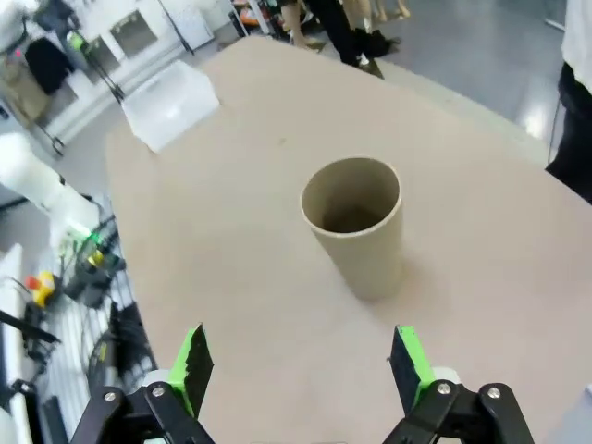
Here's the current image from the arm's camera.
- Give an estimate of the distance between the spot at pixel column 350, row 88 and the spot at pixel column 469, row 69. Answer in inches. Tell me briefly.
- Roughly 68.3 inches in a straight line.
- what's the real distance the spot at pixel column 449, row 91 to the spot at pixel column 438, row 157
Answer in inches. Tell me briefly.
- About 63.9 inches apart.
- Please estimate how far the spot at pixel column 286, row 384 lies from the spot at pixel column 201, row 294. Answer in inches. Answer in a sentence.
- It's about 7.1 inches.
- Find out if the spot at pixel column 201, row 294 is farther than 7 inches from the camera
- Yes.
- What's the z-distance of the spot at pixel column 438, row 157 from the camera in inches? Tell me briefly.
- 17.9 inches or so.
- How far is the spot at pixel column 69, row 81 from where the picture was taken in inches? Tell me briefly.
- Close to 111.4 inches.
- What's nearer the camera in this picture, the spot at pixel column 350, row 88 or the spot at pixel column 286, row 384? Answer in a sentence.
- I'd say the spot at pixel column 286, row 384.
